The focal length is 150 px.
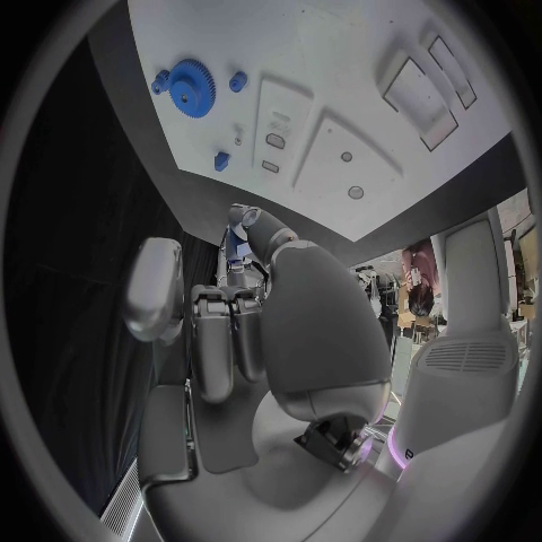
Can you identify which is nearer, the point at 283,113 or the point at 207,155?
the point at 283,113

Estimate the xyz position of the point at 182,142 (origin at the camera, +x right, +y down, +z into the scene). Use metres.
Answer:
(-0.140, -0.170, 0.195)

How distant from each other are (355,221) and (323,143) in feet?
0.437

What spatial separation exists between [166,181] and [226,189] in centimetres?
17.3

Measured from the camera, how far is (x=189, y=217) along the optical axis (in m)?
0.452

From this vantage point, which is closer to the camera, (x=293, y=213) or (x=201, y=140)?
(x=201, y=140)

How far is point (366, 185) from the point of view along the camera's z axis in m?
0.160

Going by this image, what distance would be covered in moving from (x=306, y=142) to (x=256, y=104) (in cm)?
6.7

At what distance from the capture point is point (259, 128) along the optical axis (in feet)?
0.487

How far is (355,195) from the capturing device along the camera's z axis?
0.183 meters

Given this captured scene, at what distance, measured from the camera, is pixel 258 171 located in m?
0.212

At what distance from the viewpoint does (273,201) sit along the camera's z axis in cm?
26.9

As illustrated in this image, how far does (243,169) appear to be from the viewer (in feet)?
0.730

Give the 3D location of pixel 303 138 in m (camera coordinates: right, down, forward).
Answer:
(0.042, -0.122, 0.147)

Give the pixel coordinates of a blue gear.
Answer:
(189, 89)

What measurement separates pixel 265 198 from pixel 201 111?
16.2cm

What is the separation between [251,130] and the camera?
0.520 feet
